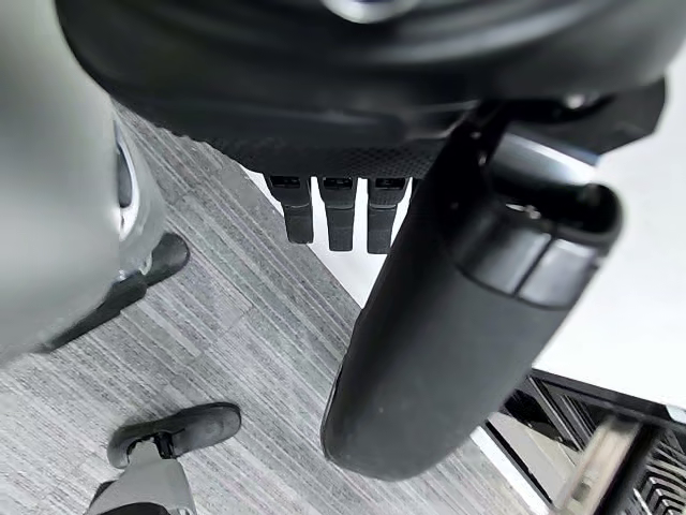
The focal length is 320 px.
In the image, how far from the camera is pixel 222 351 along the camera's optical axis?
0.56 meters

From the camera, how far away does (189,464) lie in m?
0.54

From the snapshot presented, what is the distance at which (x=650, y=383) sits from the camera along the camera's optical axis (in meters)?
0.23

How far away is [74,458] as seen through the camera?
0.48m

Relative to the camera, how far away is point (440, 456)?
0.203ft

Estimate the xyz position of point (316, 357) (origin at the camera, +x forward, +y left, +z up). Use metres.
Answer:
(0.614, 0.081, -0.162)

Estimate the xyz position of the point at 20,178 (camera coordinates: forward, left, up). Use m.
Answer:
(0.090, 0.097, 0.027)

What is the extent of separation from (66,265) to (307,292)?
499mm

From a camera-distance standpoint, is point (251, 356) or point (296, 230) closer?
point (296, 230)

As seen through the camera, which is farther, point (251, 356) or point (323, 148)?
point (251, 356)

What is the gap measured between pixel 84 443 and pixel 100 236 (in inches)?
21.99

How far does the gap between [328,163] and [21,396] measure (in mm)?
650

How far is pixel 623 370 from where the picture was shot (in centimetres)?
23.7

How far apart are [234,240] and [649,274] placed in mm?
543

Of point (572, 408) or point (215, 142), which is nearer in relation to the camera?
point (215, 142)

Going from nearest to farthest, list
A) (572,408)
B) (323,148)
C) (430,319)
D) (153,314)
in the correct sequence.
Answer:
(430,319) → (323,148) → (572,408) → (153,314)

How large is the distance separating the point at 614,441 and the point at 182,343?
1.884 ft

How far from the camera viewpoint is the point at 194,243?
0.54 m

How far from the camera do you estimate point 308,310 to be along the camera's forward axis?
60.8 cm

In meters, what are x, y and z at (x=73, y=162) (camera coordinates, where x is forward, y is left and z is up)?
(0.104, 0.094, 0.037)

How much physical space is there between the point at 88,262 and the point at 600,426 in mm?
382

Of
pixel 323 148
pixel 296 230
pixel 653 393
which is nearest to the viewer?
pixel 323 148

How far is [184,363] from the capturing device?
0.53 metres
